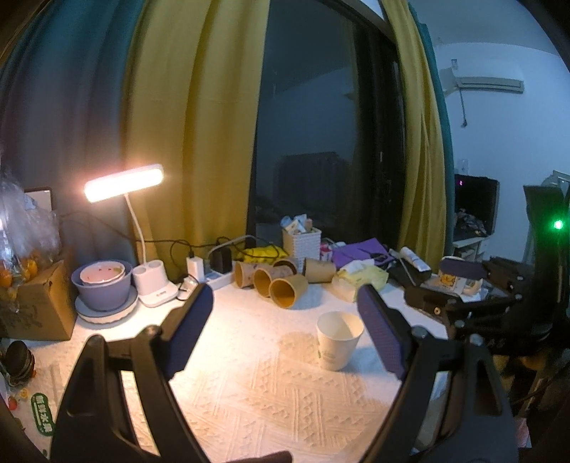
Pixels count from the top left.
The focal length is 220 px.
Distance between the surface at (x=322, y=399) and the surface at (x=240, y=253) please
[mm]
462mm.
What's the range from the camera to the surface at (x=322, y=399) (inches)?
9.1in.
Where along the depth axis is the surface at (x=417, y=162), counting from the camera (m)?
0.959m.
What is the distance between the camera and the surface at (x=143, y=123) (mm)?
368mm.
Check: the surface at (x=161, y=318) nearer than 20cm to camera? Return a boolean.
False
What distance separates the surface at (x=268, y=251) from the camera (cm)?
64.1cm.
